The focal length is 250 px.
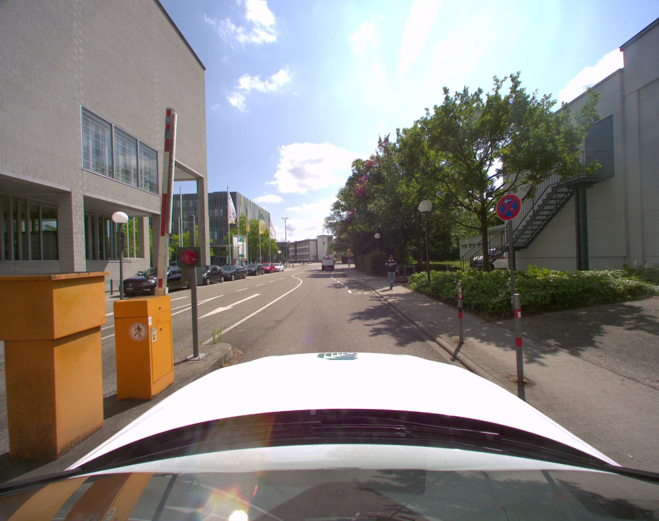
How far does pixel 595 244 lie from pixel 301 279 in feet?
57.8

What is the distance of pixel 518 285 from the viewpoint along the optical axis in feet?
21.1

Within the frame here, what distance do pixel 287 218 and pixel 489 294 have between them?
70572 mm

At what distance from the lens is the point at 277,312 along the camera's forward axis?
7.46 meters

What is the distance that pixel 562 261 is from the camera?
1154cm

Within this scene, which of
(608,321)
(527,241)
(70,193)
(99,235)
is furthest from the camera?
(99,235)

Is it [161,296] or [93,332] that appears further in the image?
[93,332]

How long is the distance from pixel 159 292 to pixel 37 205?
15837mm

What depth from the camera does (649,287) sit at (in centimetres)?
563

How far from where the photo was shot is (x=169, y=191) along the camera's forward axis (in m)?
3.01

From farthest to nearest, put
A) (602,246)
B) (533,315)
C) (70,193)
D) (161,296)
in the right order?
(70,193) > (602,246) > (533,315) > (161,296)

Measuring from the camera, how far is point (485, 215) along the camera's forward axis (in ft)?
167

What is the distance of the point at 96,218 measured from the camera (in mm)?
14685

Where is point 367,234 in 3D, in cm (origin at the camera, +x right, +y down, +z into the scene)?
(436, -320, 3217)

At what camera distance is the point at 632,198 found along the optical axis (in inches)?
345

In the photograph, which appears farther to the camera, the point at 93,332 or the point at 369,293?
the point at 369,293

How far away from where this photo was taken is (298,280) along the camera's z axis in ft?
64.4

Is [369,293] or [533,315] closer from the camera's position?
[533,315]

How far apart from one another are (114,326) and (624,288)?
1231cm

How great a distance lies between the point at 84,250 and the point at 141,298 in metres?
12.9

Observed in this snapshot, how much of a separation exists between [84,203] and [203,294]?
6.66 m

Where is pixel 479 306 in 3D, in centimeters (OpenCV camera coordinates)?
(371, 120, 628)

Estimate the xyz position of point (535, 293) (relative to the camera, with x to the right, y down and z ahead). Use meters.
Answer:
(4.70, 0.78, 5.76)
